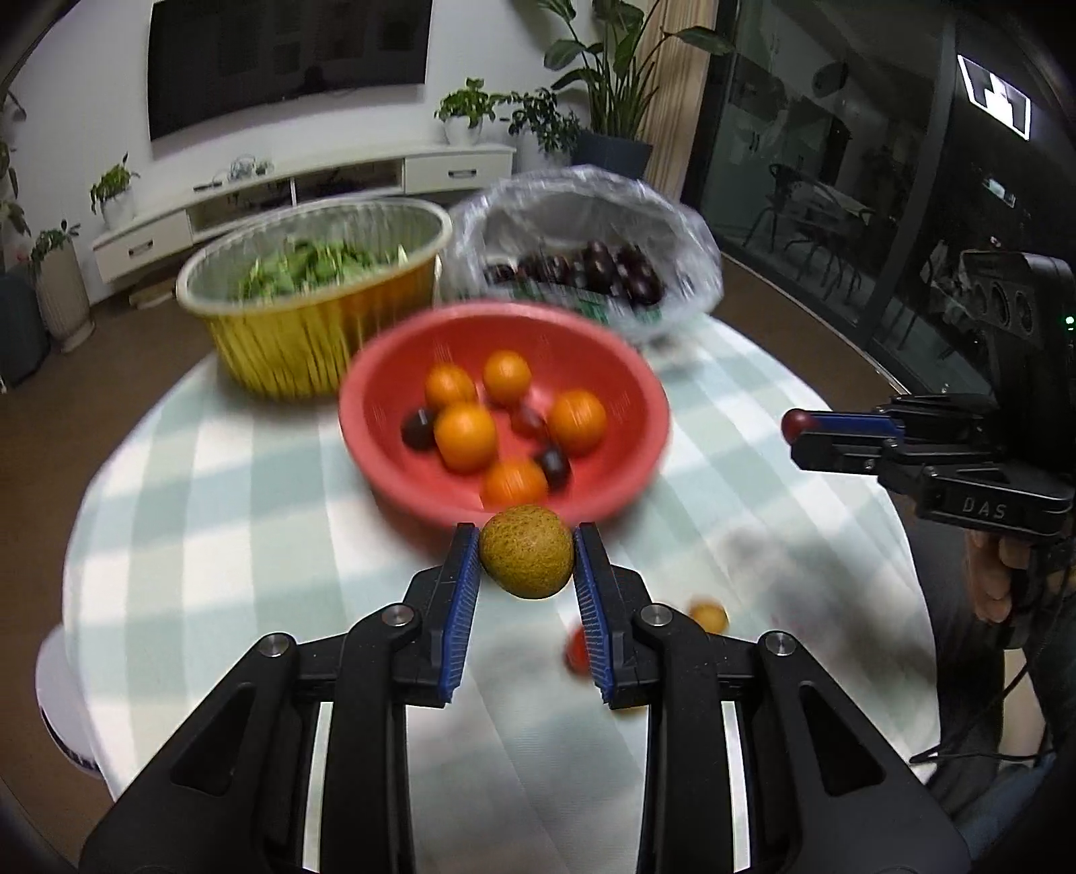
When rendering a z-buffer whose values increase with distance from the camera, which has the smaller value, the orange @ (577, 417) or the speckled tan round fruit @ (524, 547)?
The speckled tan round fruit
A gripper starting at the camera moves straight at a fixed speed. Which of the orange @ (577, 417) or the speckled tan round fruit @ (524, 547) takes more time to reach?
The orange
